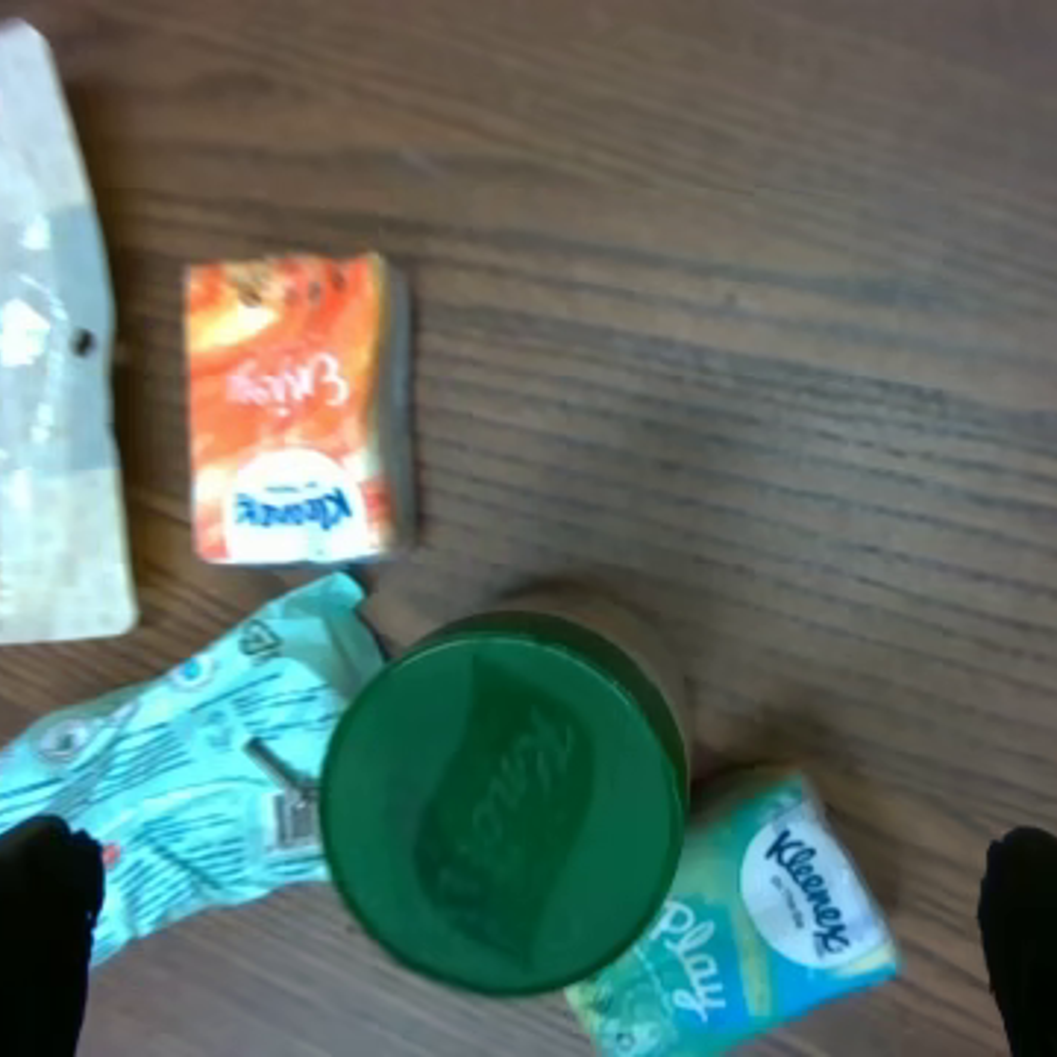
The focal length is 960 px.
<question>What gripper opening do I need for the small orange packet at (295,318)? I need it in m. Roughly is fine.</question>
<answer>Close to 0.05 metres.</answer>
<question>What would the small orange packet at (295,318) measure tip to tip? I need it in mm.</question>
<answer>It's about 75 millimetres long.</answer>
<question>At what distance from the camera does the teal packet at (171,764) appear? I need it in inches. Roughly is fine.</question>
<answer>I'd estimate 9 inches.</answer>
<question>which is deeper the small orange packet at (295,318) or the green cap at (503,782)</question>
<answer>The small orange packet, by depth.</answer>
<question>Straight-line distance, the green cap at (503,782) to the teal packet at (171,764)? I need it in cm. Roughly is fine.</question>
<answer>11 centimetres</answer>
